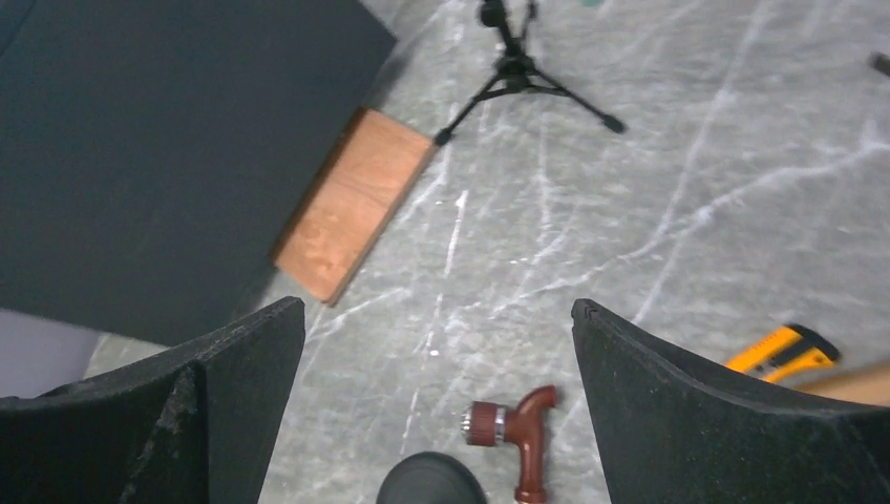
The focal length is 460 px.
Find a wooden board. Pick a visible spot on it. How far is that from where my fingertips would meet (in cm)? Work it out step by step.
Where the fingertips would meet: pixel (435, 307), depth ≈ 14.9 cm
Wooden board: pixel (378, 160), depth ≈ 53.2 cm
Ahead = object depth − fingertip depth = 53.2 − 14.9 = 38.3 cm
Right of the fingertips ≈ -8.2 cm
Down from the fingertips ≈ -12.3 cm
Straight-line distance = √(ahead² + right² + down²) = √(38.3² + (-8.2)² + (-12.3)²) = 41.1 cm
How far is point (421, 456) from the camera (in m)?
0.429
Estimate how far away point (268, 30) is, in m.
0.455
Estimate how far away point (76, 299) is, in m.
0.430
